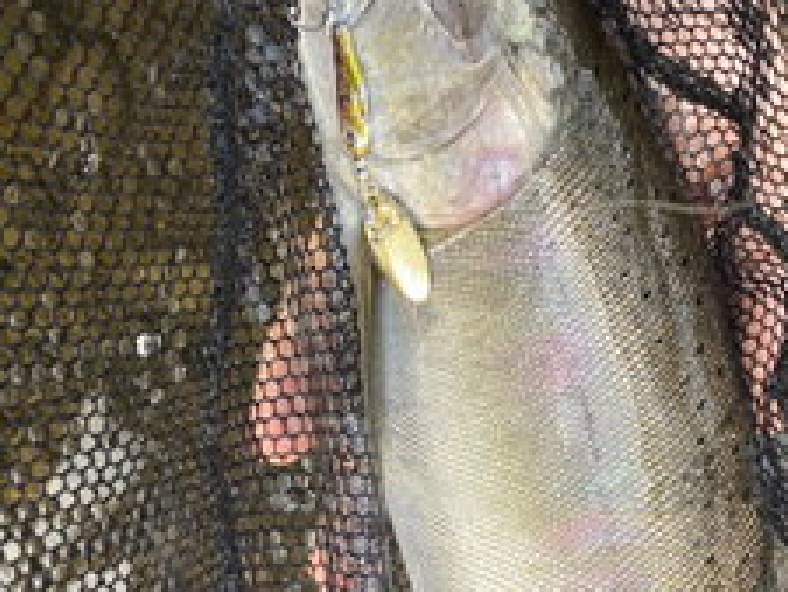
What's the span of the yellow lure located at (376,208) along its longest direction, in cm? 7.5 centimeters.
How much distance separates the camera from the yellow lure located at (376,208), in cm? 39.9 centimeters.
